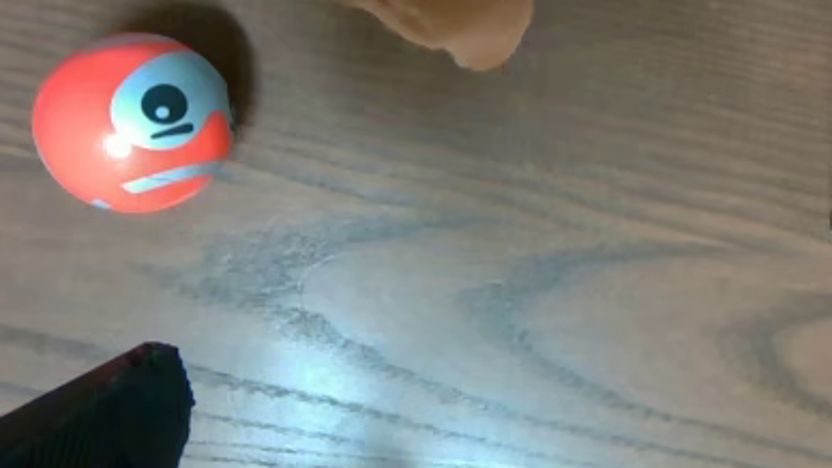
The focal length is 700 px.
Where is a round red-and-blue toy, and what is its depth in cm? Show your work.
Pixel: (131, 123)
Opposite edges: (132, 35), (132, 211)
Span in pixels = 211 - 35 = 176 px
Physical span ≈ 5.6 cm
Distance from the camera = focal length × physical span / span in pixels = 700 × 5.6 / 176 = 22.3 cm
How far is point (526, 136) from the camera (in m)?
0.280
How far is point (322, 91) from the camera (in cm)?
26.9
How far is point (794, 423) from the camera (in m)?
0.299
